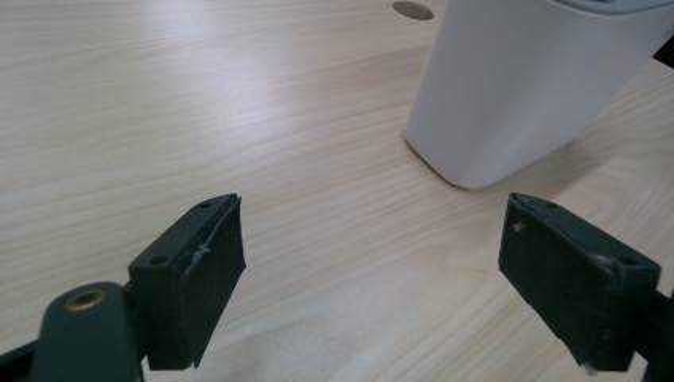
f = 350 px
What depth would a depth sensor at the camera report for the spot at pixel column 399, row 190 in cm? No need to be exact. Roughly 21 cm from the viewpoint.
Tell me the distance from the viewpoint to the spot at pixel column 611, row 131. (Unit: cm) No need to be exact. It's about 29 cm away.
Camera-to-spot at pixel column 269, row 295 range in cm? No need to be exact. Around 15 cm.
